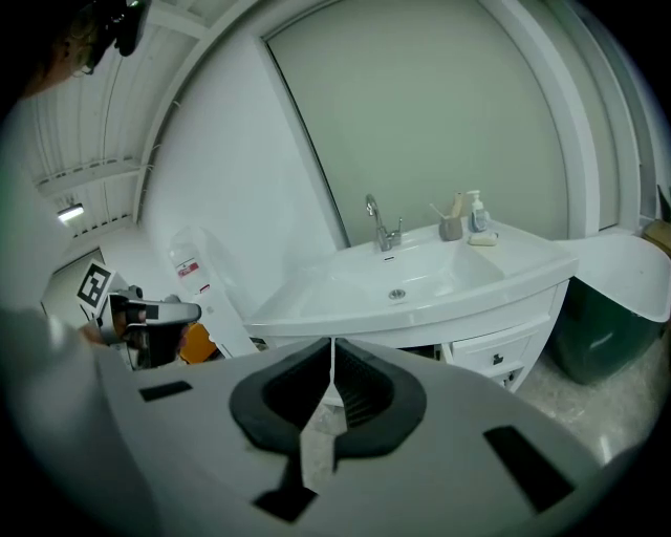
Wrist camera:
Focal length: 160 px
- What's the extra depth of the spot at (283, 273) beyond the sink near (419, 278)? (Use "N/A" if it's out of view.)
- 41.8 cm.
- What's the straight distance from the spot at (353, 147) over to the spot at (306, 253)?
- 64.5 cm.
